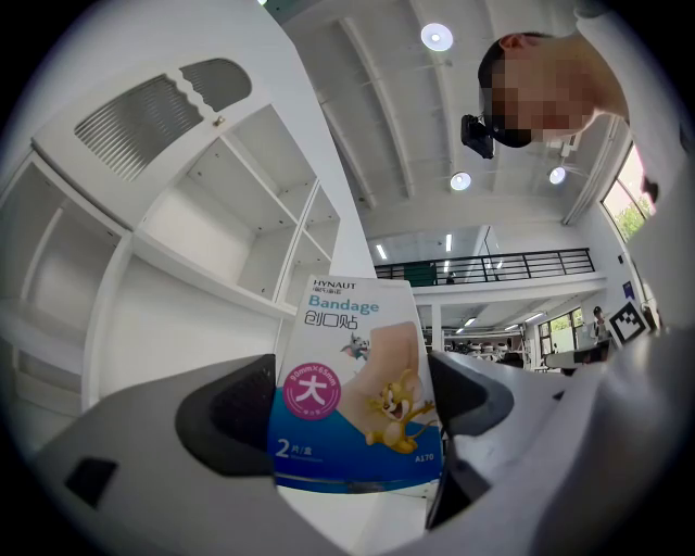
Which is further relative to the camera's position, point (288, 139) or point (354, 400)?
point (288, 139)

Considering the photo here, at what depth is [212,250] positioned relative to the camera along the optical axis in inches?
19.04

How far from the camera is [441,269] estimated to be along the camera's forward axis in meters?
4.256

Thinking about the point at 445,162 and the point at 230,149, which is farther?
the point at 445,162

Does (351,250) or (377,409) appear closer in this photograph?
(377,409)

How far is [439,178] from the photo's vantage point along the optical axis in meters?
4.351

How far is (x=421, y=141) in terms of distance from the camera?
3.535 meters

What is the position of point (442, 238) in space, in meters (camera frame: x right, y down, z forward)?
(3.322, -1.408, 5.398)

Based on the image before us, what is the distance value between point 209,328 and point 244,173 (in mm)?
539

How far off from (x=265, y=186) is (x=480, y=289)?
4489 mm

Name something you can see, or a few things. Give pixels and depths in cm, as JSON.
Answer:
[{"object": "bandage box", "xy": [353, 392], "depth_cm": 7.9}]

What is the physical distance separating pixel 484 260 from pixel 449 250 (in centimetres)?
208.4

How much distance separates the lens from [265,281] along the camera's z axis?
0.517 meters

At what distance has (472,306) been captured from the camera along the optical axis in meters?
3.858

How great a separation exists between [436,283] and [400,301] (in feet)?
14.886

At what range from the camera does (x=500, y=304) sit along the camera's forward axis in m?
3.431

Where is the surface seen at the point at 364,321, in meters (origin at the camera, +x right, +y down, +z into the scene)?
(0.009, 0.030, 0.105)

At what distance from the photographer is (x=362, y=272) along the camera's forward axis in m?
1.881
